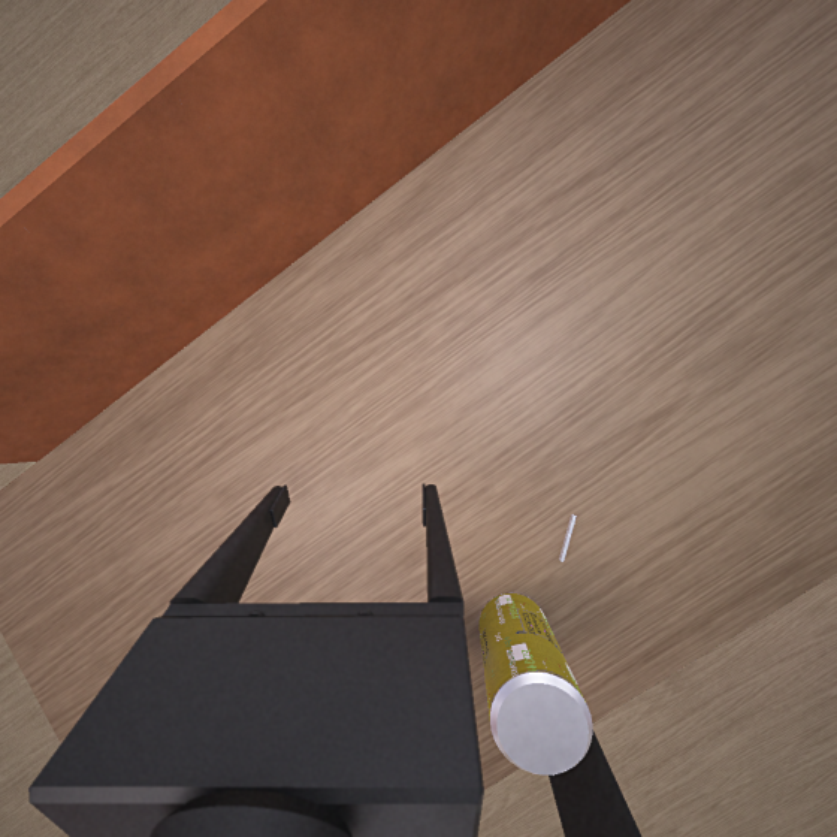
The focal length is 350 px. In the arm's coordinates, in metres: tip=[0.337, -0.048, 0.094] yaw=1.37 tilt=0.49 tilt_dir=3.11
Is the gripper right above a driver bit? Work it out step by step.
Driver bit: at (567, 538)
Going straight down, the gripper lands at: (406, 461)
Gap right in the image ~ 0.158 m
Gap up in the image ~ -0.076 m
Image right, in the arm's axes = (cos(yaw), sin(yaw)) = (cos(1.37), sin(1.37)) = (0.199, 0.980)
Image up, in the arm's axes = (-sin(yaw), cos(yaw)) = (-0.980, 0.199)
Move = gap right * image right + gap up * image up = 0.158 * (0.199, 0.980) + (-0.076) * (-0.980, 0.199) = (0.106, 0.140) m
Target = tip + move = (0.337, -0.048) + (0.106, 0.140) = (0.443, 0.092) m
Length of the move = sqrt(0.106**2 + 0.140**2) = 0.176 m
Lined up (within 0.02 m)? 0.176 >= 0.02, so no
